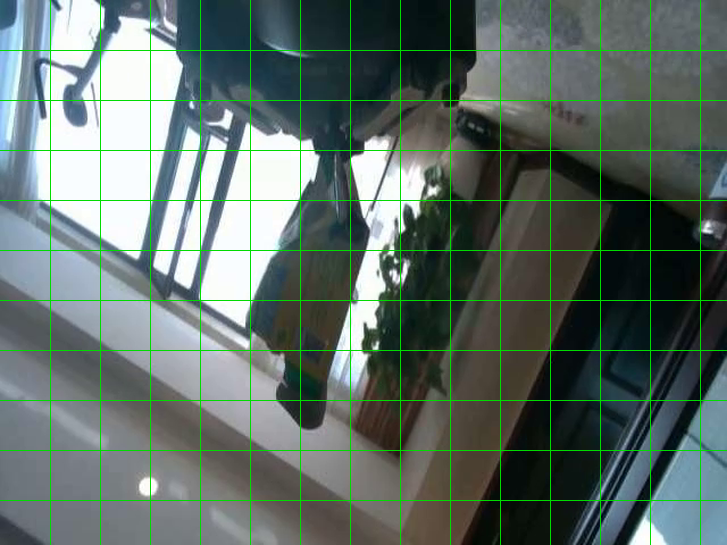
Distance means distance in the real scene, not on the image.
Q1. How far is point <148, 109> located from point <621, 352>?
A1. Roughly 13.5 ft

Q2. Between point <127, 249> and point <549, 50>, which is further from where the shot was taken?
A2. Point <127, 249>

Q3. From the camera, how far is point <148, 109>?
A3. Roughly 11.4 ft

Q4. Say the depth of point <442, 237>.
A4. Roughly 8.5 ft

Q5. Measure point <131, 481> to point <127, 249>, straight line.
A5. Roughly 6.7 ft

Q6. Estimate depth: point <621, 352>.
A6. Roughly 7.3 ft

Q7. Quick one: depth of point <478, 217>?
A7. Roughly 9.1 ft

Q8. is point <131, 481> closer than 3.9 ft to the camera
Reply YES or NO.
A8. NO

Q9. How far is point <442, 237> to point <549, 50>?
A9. Roughly 5.0 ft

